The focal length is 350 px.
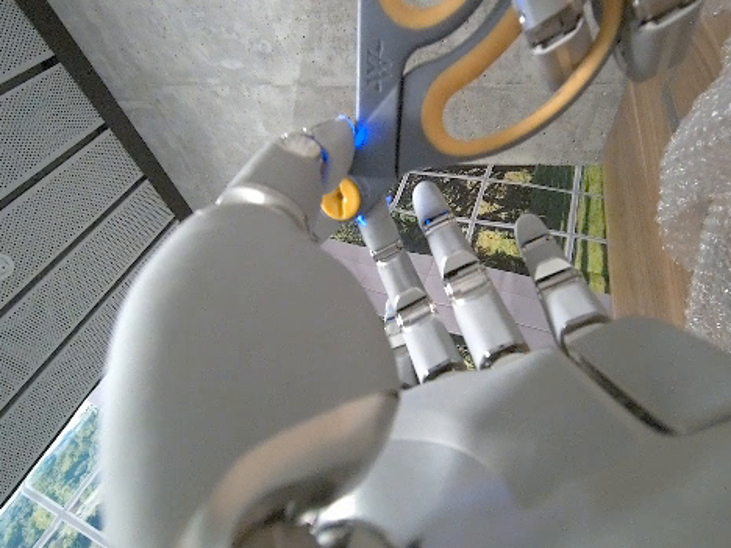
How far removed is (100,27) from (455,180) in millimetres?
1144

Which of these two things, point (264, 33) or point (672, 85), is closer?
point (672, 85)

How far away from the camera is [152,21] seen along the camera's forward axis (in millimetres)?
1017

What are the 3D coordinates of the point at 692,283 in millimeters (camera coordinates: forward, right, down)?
(303, 299, 8)

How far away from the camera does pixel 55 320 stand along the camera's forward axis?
1.20 m

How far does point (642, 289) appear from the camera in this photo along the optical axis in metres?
0.47

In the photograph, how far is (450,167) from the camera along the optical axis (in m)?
0.90

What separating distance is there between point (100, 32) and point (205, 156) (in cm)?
41.1

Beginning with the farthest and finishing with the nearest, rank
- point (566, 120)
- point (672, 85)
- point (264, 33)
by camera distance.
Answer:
point (264, 33)
point (566, 120)
point (672, 85)

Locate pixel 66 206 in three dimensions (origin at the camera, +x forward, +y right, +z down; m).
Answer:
(1.205, -0.990, -0.203)

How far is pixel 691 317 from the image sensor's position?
12.38 inches

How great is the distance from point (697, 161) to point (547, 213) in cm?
55.2

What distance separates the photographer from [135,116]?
132.1cm

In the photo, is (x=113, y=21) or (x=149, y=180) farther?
(x=149, y=180)

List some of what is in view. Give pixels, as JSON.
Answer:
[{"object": "scissors", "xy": [392, 75]}]

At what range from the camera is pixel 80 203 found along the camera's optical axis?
1243 millimetres

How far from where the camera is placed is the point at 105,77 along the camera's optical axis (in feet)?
4.06

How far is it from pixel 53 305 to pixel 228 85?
34.81 inches
